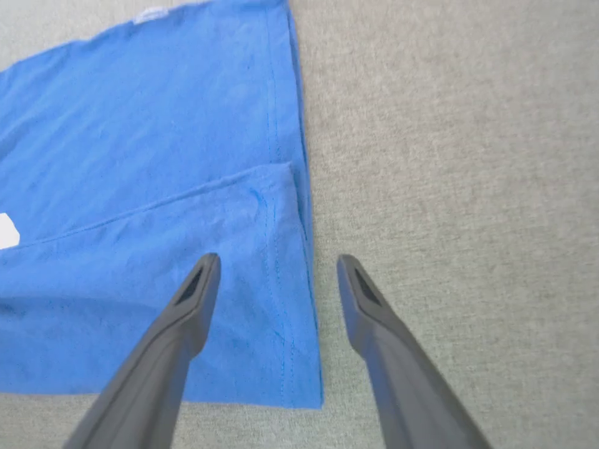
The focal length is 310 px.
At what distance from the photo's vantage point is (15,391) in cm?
16.4

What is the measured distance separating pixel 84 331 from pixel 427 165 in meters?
0.20

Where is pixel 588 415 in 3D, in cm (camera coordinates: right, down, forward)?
(12.5, 8.3, 13.4)

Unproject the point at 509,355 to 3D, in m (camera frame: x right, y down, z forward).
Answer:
(0.093, 0.058, 0.141)

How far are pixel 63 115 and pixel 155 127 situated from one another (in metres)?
0.07

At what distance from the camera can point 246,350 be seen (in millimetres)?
146

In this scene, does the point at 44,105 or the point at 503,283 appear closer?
the point at 503,283

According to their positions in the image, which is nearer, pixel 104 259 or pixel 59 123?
pixel 104 259

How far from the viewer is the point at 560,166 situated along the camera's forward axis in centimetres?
14.8

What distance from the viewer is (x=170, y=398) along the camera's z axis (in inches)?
2.57

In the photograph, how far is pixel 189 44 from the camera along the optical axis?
189 millimetres

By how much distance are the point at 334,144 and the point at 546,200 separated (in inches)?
3.99

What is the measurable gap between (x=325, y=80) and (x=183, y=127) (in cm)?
8.4

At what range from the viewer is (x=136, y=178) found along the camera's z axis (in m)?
0.17

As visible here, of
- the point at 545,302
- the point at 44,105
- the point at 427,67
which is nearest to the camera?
the point at 545,302

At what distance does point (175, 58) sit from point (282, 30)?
0.07 metres

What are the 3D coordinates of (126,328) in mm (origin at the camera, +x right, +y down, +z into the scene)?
(-89, 54, 152)

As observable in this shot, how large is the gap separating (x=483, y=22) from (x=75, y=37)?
0.27 metres

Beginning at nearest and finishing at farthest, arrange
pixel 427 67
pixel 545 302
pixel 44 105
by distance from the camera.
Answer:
pixel 545 302 < pixel 427 67 < pixel 44 105

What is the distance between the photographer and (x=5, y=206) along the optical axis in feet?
0.58

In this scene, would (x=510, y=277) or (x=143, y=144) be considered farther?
(x=143, y=144)

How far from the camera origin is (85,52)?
20.3 centimetres

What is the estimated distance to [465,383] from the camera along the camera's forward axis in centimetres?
14.2
